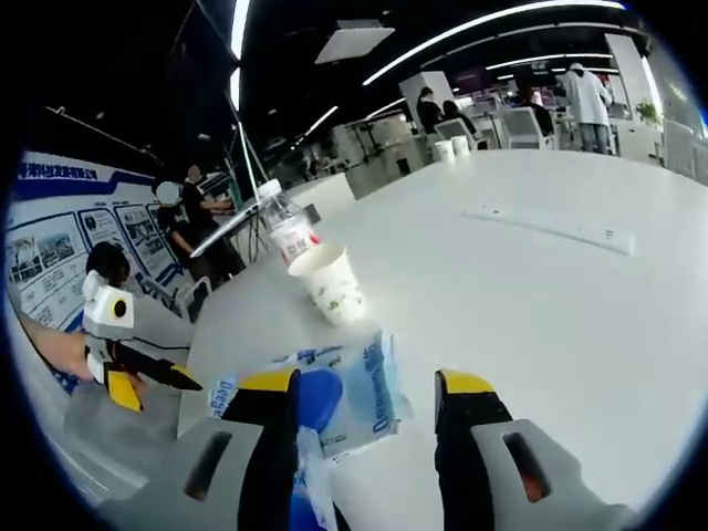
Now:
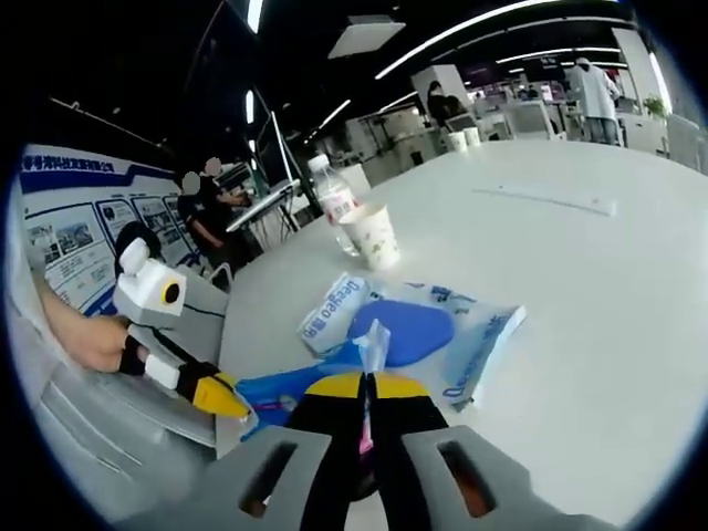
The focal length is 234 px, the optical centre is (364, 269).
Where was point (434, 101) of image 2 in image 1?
[423, 107]
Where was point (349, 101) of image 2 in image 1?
[336, 107]
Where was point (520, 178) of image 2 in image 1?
[514, 200]
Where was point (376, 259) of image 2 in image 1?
[335, 315]
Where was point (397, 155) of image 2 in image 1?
[384, 162]
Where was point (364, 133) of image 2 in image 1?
[351, 139]
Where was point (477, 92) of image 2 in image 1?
[465, 99]
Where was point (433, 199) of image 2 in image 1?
[411, 225]
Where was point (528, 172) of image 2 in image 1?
[522, 191]
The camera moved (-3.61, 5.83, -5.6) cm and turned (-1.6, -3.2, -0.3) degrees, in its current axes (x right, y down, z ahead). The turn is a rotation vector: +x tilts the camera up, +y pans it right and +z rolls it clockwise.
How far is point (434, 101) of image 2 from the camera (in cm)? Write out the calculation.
In image 1: (423, 107)
Lens distortion: too large to triangulate
Depth by eye ≈ 261.0 cm
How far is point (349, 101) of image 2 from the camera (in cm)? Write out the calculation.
In image 1: (336, 107)
Lens distortion: too large to triangulate
Depth by eye ≈ 426.6 cm
